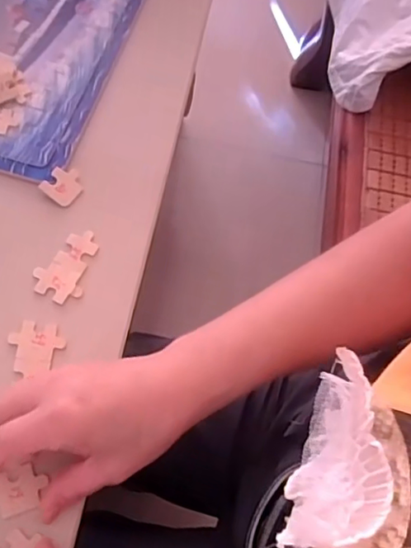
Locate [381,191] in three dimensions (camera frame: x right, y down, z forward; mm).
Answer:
(207, -99, 688)

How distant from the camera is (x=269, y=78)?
121.4 cm

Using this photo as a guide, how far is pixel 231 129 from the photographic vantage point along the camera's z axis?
1155 mm

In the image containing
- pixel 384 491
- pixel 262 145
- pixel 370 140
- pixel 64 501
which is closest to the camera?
pixel 384 491

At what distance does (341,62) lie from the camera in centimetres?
78.7

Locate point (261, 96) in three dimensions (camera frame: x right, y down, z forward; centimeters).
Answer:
(11.3, -37.5, 119.2)

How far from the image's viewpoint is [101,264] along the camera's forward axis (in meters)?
0.403

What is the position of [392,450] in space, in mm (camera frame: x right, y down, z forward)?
(77, 74, 239)

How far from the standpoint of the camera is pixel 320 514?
23.6 centimetres

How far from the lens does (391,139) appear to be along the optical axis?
722 millimetres

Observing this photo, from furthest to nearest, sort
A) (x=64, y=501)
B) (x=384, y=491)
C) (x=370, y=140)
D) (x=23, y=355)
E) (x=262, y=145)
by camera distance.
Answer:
(x=262, y=145)
(x=370, y=140)
(x=23, y=355)
(x=64, y=501)
(x=384, y=491)

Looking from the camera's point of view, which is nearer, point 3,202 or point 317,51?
point 3,202

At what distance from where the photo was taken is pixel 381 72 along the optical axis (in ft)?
2.352

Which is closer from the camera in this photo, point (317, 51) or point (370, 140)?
point (370, 140)

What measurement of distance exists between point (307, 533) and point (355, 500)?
0.026 meters

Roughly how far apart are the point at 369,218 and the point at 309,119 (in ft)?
1.979

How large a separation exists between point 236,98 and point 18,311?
0.895 meters

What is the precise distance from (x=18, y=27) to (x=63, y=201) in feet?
0.627

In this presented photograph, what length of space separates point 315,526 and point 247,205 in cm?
108.0

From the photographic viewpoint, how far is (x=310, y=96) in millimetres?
1228

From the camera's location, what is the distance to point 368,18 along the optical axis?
790 millimetres

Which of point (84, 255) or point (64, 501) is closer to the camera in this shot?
point (64, 501)

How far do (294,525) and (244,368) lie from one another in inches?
3.94
